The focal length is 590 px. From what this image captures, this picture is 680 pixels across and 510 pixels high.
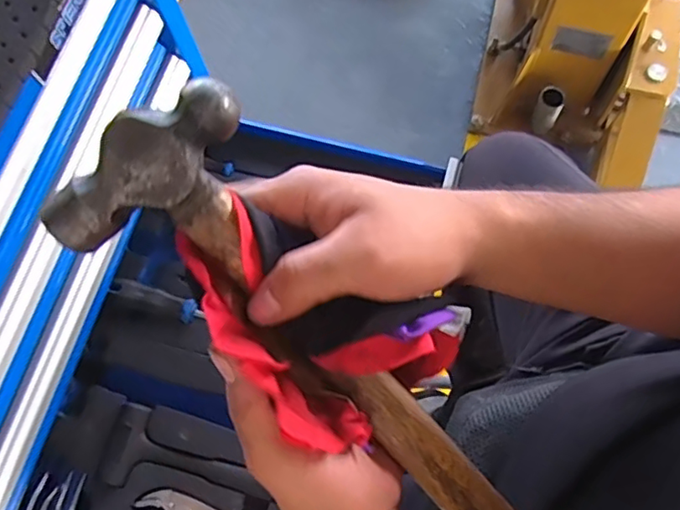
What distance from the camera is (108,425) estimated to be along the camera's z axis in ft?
2.208

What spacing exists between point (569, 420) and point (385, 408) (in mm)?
169

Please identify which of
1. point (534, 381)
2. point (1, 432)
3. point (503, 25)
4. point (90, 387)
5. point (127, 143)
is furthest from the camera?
point (503, 25)

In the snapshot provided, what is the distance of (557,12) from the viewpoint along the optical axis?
1270 mm

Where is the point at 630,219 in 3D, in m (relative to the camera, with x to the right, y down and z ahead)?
(0.150, -0.018, 0.296)

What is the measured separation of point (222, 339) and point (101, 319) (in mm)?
511

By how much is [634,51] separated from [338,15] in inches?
30.29

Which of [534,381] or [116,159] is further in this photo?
[534,381]

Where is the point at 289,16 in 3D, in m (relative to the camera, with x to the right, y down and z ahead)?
(-0.135, -0.649, 1.646)

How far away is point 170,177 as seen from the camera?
24.8cm

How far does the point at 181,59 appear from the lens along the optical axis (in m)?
0.714

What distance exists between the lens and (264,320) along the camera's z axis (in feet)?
0.852

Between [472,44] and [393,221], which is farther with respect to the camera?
[472,44]

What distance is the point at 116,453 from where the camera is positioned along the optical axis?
66.4 cm

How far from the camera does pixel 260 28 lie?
1.661 metres

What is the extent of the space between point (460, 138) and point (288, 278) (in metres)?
1.388

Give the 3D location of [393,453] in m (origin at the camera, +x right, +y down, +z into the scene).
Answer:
(0.029, 0.105, 0.308)

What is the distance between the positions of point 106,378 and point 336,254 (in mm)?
550

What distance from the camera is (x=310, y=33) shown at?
64.26 inches

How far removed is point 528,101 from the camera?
1.458 meters

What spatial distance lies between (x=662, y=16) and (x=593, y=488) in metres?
1.287

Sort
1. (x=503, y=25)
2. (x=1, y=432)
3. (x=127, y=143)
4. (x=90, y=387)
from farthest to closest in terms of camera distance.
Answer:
(x=503, y=25) → (x=90, y=387) → (x=1, y=432) → (x=127, y=143)

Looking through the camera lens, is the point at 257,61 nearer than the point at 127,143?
No
